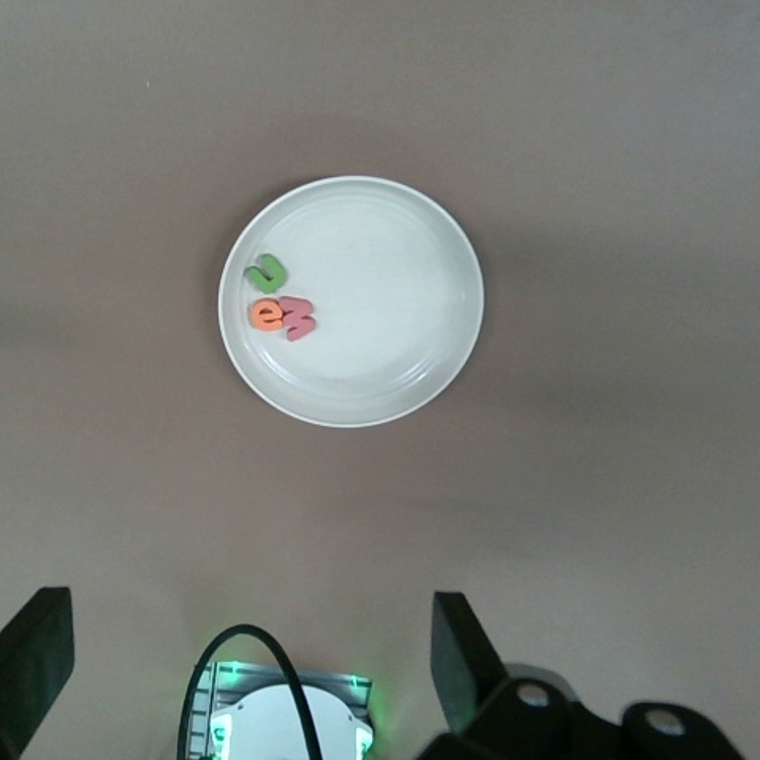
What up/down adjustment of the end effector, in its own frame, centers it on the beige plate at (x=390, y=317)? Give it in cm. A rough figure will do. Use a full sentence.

The up/down offset of the beige plate at (x=390, y=317) from the tool axis, in the gripper's own frame, is 7 cm up.

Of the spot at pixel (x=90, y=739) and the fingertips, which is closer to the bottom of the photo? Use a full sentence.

The spot at pixel (x=90, y=739) is closer to the bottom edge than the fingertips.

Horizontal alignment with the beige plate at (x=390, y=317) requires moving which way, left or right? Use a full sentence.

Measured against the claw, the beige plate at (x=390, y=317) lies right.

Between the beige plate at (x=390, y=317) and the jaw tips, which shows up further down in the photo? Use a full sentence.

The jaw tips are further down in the photo.

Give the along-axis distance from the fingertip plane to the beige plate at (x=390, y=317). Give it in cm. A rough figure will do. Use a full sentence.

For the fingertips to be even with the beige plate at (x=390, y=317), the arm must advance 33 cm.

